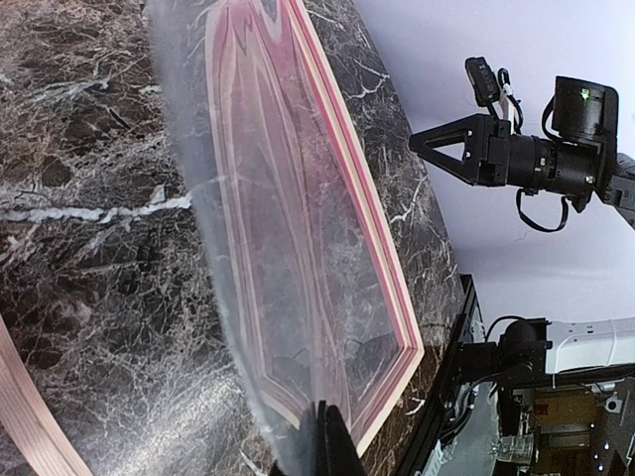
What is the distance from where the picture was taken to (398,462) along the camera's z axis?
0.312m

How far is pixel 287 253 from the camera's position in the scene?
246mm

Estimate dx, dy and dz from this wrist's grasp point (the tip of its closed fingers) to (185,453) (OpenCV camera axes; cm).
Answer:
(-7.0, 6.3, 6.0)

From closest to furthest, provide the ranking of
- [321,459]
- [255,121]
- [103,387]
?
[321,459] → [103,387] → [255,121]

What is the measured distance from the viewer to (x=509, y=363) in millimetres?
393

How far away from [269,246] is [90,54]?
0.171 meters

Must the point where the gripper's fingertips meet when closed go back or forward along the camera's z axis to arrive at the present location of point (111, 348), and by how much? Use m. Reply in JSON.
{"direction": "forward", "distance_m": 0.046}

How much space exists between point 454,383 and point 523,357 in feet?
0.353

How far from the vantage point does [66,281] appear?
0.128 m

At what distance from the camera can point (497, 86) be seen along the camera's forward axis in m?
0.298

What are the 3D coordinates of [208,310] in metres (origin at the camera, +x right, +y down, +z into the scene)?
(-0.057, 0.041, 0.186)

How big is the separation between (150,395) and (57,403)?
4.9cm

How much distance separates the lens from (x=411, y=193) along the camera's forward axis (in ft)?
1.495

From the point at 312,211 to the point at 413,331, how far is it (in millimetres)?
183

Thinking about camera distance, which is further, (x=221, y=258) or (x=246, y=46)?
(x=246, y=46)

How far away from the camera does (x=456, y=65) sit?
49.0cm

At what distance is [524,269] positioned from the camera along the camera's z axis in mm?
562

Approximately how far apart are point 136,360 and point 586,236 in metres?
0.673

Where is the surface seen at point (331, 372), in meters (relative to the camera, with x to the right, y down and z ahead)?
(0.018, 0.106, 0.257)

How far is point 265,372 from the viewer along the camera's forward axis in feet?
0.683

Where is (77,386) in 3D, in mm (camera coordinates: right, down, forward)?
(-106, 67, 121)

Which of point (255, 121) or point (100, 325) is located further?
point (255, 121)

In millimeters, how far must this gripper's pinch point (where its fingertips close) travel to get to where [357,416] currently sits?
205

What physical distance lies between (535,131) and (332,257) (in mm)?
444

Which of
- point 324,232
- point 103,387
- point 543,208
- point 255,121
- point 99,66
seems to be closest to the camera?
point 103,387

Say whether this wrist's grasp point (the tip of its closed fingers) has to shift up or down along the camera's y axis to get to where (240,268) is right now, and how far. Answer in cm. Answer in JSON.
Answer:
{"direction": "up", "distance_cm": 3.6}

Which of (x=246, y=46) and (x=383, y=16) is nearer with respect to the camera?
(x=246, y=46)
